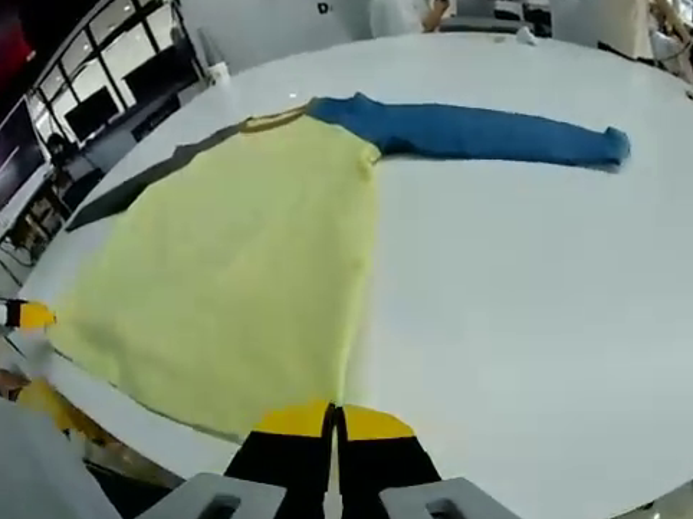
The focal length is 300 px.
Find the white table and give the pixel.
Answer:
[595, 309]

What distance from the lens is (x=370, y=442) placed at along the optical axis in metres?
0.075

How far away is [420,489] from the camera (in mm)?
54

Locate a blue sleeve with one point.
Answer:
[480,134]

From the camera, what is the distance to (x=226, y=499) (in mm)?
48

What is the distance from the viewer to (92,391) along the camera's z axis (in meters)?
0.136

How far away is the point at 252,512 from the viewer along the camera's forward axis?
45mm

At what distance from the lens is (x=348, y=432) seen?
0.266ft
